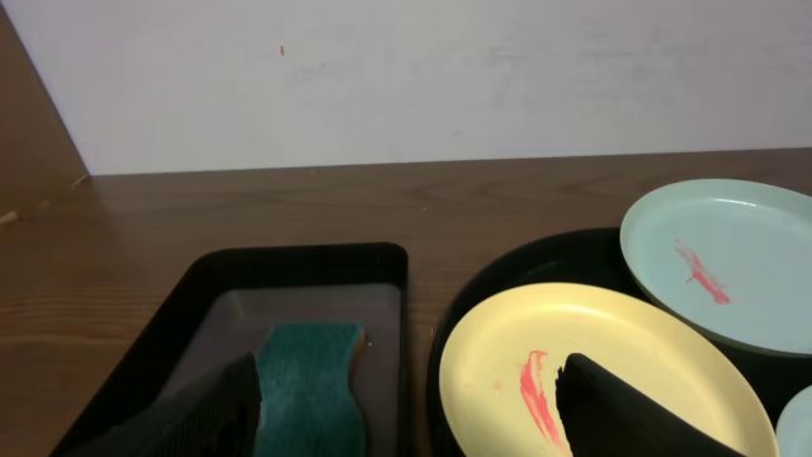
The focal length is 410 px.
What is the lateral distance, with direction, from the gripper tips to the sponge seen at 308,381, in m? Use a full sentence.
Measured sideways from the fingers, the position of the sponge seen at 308,381 is 0.062 meters left.
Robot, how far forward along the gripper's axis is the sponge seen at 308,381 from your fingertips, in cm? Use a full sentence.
Measured along the approach axis, the fingertips are short of the sponge seen at 308,381 by 11.8 centimeters.
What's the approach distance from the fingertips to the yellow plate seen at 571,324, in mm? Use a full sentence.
Measured along the approach axis, the fingertips are short of the yellow plate seen at 571,324 by 180 millimeters.
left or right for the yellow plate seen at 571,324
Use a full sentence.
The yellow plate seen at 571,324 is positioned to the gripper's right.
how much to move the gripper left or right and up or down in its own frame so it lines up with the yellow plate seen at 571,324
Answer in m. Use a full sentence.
It's 0.125 meters right and 0.131 meters down in the gripper's frame.
